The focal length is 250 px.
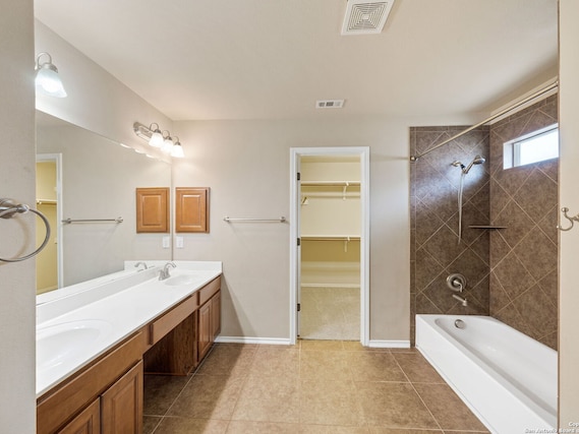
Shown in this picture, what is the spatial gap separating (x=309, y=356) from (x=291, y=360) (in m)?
0.20

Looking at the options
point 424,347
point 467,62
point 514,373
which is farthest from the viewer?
point 424,347

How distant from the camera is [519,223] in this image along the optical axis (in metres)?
2.26

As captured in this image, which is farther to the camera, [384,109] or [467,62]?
[384,109]

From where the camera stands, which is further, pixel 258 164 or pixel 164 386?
pixel 258 164

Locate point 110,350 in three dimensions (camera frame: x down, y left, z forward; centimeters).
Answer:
(65, 88, 119)

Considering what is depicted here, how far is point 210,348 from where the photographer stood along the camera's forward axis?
8.51 feet

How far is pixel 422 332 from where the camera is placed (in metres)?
2.54

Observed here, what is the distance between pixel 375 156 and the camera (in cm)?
269

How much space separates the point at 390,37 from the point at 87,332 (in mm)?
2493

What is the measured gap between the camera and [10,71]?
71 cm

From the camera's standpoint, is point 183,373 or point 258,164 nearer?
point 183,373

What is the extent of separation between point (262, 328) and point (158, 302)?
134 cm

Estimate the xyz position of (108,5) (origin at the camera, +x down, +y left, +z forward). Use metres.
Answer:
(-1.12, 0.96, 1.29)

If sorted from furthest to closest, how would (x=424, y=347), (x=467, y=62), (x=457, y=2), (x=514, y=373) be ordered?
(x=424, y=347), (x=514, y=373), (x=467, y=62), (x=457, y=2)

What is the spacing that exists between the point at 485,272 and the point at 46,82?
12.6ft

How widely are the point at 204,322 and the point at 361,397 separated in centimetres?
149

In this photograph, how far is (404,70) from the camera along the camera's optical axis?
1.87 meters

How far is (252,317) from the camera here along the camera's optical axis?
9.01 feet

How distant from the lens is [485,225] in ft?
8.54

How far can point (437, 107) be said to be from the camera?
2.48 m

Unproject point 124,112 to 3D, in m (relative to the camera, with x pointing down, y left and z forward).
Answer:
(-0.89, 1.40, 2.06)

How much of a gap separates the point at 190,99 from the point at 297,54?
114cm
